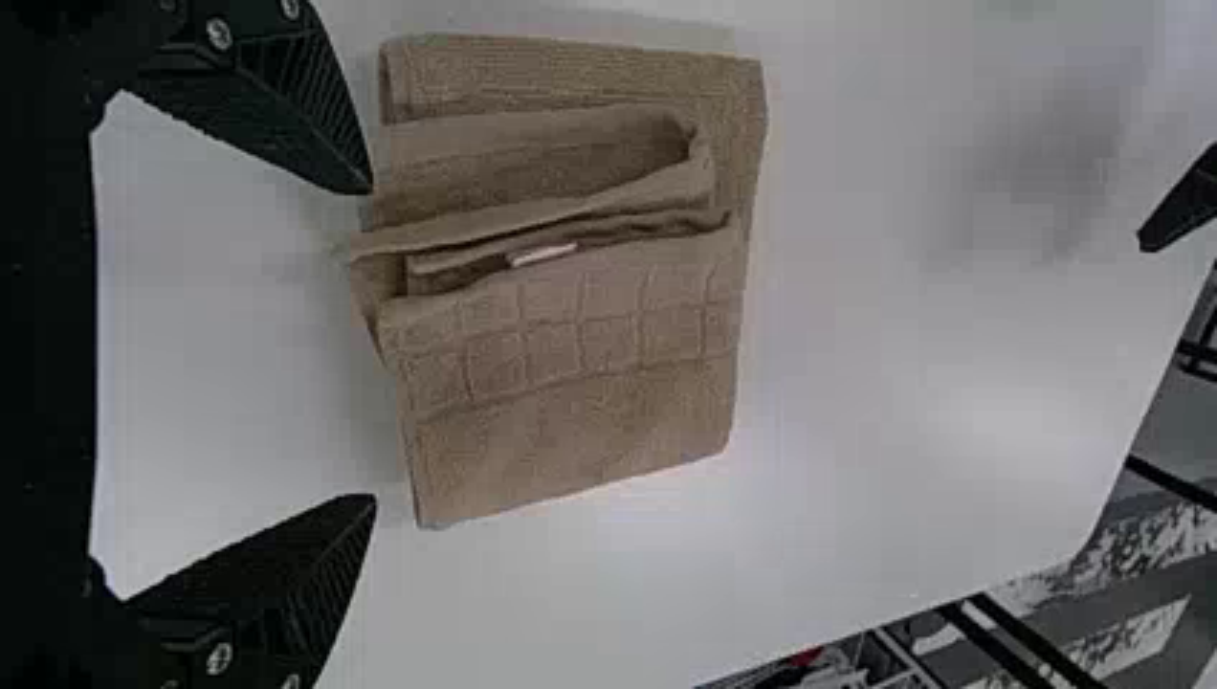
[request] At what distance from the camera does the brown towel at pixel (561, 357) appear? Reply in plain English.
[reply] Maybe 298 mm.
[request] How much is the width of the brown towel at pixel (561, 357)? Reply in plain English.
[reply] Something like 182 mm.
